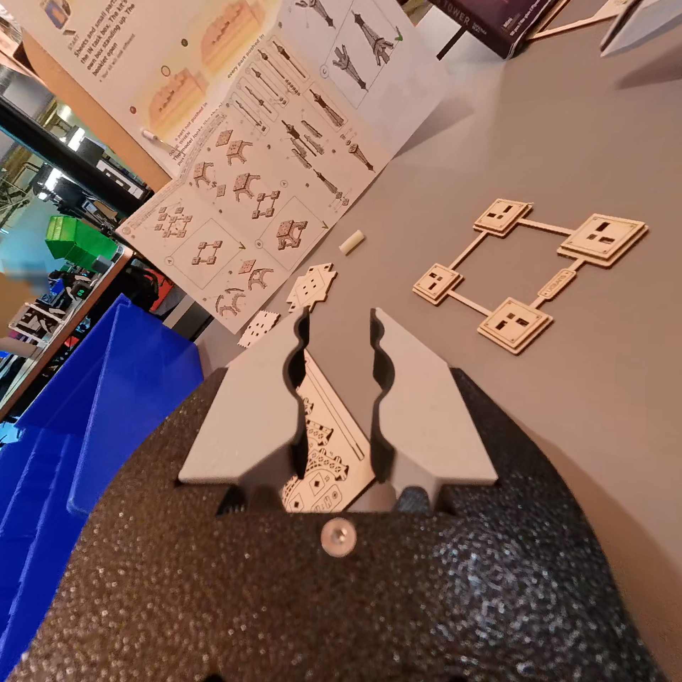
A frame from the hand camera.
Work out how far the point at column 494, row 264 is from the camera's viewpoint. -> That's 0.178 m.
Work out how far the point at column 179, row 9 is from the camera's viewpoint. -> That's 0.285 m.
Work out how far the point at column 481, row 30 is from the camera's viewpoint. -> That's 0.267 m.
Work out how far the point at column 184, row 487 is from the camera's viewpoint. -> That's 0.061 m.
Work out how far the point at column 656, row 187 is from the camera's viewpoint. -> That's 0.143 m.
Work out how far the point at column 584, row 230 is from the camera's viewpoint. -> That's 0.149 m.
